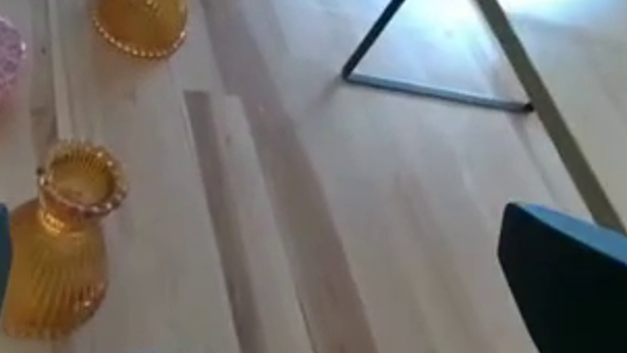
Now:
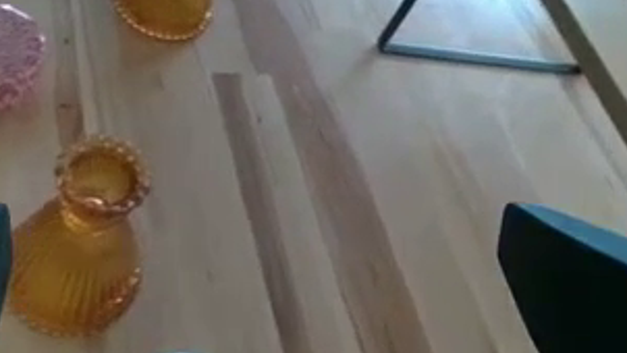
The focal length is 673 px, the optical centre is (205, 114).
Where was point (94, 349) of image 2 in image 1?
[60, 350]
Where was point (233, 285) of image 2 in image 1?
[197, 295]
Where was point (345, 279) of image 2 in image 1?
[304, 294]
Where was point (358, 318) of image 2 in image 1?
[315, 333]
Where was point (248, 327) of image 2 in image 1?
[210, 336]
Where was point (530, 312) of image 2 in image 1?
on the gripper
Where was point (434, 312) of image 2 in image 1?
[387, 330]
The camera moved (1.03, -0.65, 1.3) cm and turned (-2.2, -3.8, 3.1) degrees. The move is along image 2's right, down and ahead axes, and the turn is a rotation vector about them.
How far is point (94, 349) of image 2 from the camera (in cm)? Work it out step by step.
Match in image 1: (60, 350)
Lens distortion: small
Without the rotation = (60, 350) rotated by (2.2, 3.8, -3.1) degrees = (120, 325)
Shift in x = 120 − 94 = 26 px
Pixels from centre = 120 − 205 = -85 px
Depth = (focal length × move right − pixels from centre × move ahead) ÷ shift = (673 × 1.03 − (-85) × 1.3) ÷ 26 = (693.19 − (-110.5)) ÷ 26 = 803.69 ÷ 26 = 30.9 cm
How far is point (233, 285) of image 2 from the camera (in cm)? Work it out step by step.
Match in image 1: (197, 295)
Lens distortion: small
Without the rotation = (197, 295) rotated by (2.2, 3.8, -3.1) degrees = (251, 267)
Shift in x = 251 − 233 = 18 px
Pixels from centre = 251 − 205 = 46 px
Depth = (focal length × move right − pixels from centre × move ahead) ÷ shift = (673 × 1.03 − 46 × 1.3) ÷ 18 = (693.19 − 59.8) ÷ 18 = 633.39 ÷ 18 = 35.2 cm
